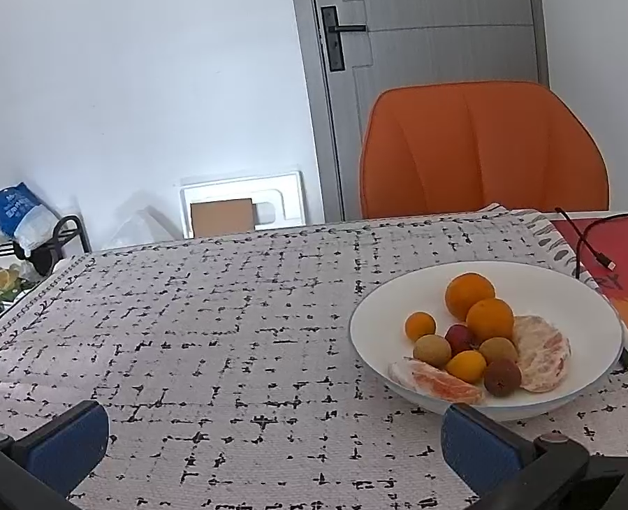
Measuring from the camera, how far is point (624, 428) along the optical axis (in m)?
0.280

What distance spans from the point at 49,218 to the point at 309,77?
3.847 feet

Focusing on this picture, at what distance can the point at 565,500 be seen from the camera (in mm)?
76

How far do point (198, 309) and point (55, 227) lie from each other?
164.3 cm

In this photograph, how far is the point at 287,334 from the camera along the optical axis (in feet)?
1.482

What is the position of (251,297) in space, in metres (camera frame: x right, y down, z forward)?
(-0.063, 0.043, 0.518)

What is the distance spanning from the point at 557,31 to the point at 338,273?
4.823 ft

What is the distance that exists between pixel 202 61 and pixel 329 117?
1.641 ft

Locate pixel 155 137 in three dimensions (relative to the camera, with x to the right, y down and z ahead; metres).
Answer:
(-0.595, -0.452, 1.883)

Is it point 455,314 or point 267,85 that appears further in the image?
point 267,85

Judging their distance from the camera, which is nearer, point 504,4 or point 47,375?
point 47,375

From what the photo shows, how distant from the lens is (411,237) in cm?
61.5

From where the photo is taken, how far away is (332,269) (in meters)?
0.565

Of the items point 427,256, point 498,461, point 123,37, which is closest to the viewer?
point 498,461

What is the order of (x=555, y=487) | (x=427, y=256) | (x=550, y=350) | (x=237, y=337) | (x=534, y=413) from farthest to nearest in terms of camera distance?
(x=427, y=256)
(x=237, y=337)
(x=550, y=350)
(x=534, y=413)
(x=555, y=487)

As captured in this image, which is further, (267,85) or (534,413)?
(267,85)

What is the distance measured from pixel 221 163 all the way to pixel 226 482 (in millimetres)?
1710

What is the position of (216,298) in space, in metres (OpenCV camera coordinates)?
(-0.100, 0.044, 0.527)

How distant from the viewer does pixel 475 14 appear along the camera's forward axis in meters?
1.633

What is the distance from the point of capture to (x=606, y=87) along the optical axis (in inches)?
49.44

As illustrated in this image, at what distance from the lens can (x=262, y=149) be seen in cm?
187.7

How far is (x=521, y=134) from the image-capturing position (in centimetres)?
90.5

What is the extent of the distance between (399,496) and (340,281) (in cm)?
28.1
